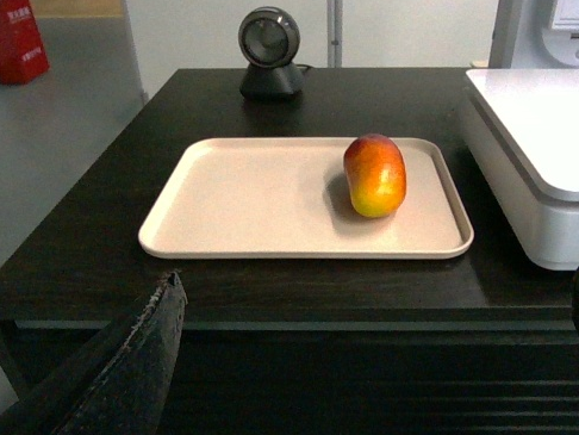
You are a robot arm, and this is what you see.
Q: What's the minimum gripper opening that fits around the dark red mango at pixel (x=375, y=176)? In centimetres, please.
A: 5.7 cm
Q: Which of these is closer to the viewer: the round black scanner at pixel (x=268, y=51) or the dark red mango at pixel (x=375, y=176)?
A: the dark red mango
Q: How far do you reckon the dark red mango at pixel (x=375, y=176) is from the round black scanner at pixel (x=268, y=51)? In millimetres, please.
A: 364 mm
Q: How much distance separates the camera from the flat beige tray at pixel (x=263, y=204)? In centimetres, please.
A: 49.5 cm
